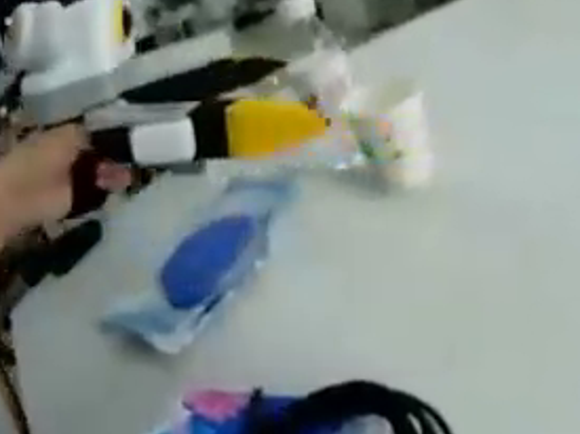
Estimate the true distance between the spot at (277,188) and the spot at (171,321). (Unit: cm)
Roughly 16.0 cm.

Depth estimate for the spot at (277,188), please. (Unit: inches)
Roughly 16.6 in.

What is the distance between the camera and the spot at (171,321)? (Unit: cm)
Roughly 32.7 cm.

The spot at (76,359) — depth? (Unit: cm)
Roughly 38.0 cm.

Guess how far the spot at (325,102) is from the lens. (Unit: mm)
Roughly 395 mm.

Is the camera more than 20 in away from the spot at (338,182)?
Nope.

